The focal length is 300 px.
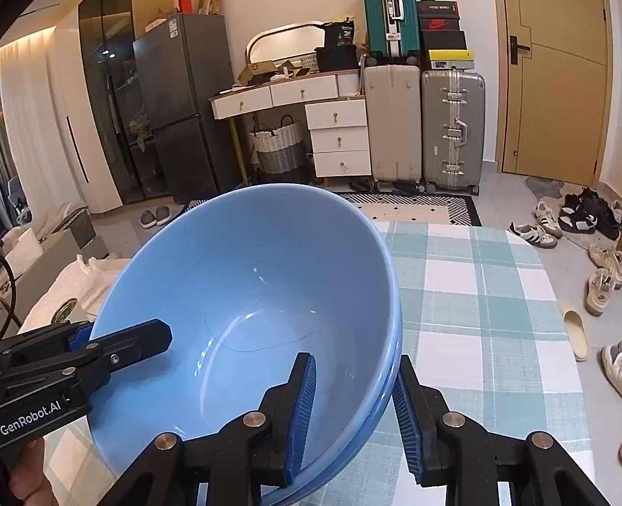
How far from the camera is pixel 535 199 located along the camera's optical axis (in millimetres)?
1561

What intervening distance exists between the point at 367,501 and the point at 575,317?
1.048 metres

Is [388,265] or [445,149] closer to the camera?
[388,265]

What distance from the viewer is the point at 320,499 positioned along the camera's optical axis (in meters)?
0.214

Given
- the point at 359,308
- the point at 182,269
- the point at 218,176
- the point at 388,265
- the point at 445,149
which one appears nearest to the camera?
the point at 388,265

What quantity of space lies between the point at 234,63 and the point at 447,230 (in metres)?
2.317

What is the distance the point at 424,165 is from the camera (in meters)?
1.709

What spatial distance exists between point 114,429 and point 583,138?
2864 millimetres

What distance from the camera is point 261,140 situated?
6.343 ft

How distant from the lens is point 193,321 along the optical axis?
204 millimetres

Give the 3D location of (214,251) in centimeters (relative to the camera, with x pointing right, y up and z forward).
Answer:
(-7.0, 0.2, 21.0)

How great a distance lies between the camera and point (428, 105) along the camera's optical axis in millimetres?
1481

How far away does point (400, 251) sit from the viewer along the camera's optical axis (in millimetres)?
517

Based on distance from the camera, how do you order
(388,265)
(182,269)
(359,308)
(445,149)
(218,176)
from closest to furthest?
(388,265), (359,308), (182,269), (445,149), (218,176)

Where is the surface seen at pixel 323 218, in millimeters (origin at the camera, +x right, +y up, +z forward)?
(7, 20, 175)

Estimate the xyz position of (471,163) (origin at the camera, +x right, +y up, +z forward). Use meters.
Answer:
(0.948, 0.576, 1.584)

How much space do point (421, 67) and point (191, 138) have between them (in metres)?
1.630

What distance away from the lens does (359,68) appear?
158.1cm

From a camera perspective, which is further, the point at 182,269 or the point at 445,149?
the point at 445,149

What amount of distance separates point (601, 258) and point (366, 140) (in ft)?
4.910

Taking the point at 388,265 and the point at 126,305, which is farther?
the point at 126,305

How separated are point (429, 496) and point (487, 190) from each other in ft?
6.547

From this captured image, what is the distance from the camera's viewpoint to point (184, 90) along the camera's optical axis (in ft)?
5.852
